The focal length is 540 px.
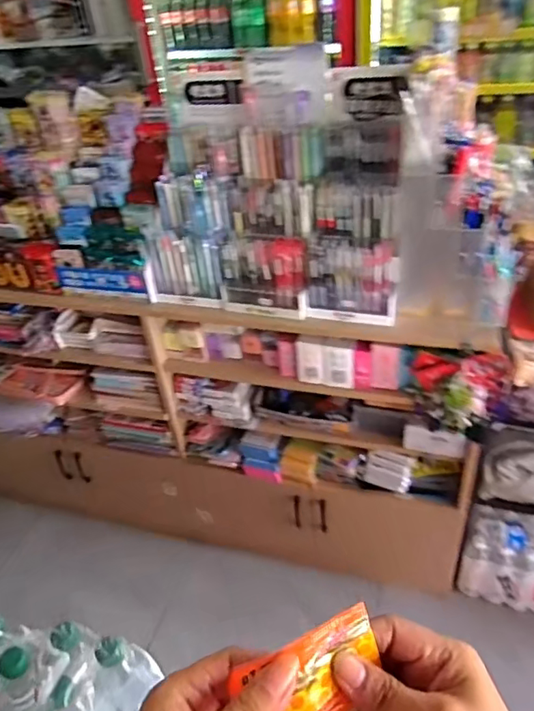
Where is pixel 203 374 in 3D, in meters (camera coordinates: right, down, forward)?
(-0.160, 0.047, 1.355)

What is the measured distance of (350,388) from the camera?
47.39 inches

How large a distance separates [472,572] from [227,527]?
0.68 m

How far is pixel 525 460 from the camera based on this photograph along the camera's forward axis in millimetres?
1241

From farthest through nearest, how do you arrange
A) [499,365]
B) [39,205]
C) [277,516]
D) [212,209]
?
[277,516] > [39,205] > [212,209] > [499,365]

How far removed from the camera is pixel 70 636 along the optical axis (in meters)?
0.65

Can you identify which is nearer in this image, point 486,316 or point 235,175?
point 486,316

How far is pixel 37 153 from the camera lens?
126.0 cm

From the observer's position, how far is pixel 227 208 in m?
1.15

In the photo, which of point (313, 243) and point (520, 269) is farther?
point (520, 269)

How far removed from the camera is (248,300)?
1161 mm

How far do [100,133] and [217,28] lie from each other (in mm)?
1240

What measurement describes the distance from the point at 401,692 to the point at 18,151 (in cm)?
134.3

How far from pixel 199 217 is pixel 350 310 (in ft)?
1.25

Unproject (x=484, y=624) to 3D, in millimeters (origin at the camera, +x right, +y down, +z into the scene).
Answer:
(584, 722, 1453)

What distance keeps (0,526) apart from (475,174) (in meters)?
1.81

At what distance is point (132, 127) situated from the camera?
3.994 ft

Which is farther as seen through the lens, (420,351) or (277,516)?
(277,516)

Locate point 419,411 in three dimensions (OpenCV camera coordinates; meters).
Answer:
(0.324, 0.118, 1.149)

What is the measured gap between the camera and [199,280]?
1182 mm

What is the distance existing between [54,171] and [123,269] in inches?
11.49

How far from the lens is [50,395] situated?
151.6 centimetres

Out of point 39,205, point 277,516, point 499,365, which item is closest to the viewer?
point 499,365
